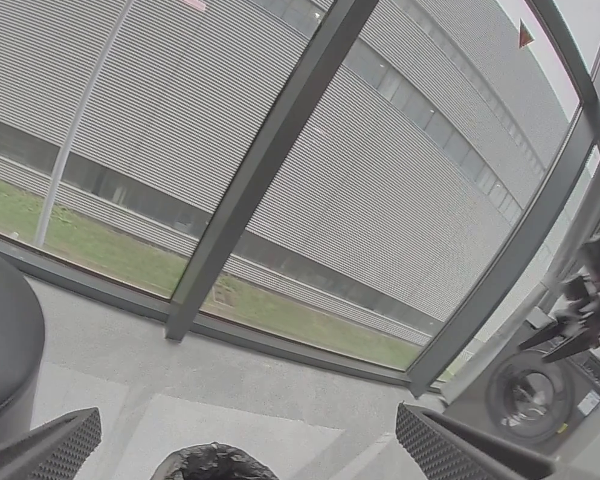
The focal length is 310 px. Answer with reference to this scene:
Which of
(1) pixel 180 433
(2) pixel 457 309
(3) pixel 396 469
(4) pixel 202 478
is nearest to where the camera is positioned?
(4) pixel 202 478

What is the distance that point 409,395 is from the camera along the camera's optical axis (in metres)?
1.651

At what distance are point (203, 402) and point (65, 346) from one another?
436 millimetres

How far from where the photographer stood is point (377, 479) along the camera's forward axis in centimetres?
94.9

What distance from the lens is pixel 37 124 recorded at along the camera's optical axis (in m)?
0.694

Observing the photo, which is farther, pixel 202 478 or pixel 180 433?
pixel 180 433

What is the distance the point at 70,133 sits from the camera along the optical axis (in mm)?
751

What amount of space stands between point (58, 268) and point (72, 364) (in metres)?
0.367

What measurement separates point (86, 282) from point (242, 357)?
635 mm

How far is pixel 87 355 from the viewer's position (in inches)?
27.98

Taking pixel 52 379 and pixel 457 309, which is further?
pixel 457 309

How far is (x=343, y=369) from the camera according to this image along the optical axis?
57.14 inches

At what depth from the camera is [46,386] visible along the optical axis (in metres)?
0.554

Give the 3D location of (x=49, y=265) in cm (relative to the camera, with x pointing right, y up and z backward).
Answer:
(-81.8, -7.8, -82.5)

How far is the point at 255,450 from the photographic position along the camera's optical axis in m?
0.793

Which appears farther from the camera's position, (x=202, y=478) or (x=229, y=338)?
(x=229, y=338)

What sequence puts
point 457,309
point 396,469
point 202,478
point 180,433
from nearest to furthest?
1. point 202,478
2. point 180,433
3. point 396,469
4. point 457,309

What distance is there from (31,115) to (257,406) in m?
1.164

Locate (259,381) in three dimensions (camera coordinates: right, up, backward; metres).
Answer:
(-0.136, -0.514, -1.069)

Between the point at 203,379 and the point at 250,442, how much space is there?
0.251 m

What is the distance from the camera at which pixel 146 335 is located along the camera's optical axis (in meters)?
0.923

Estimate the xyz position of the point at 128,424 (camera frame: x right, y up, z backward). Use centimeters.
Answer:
(-41.3, -46.3, -62.8)

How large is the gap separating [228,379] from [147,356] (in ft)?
0.946
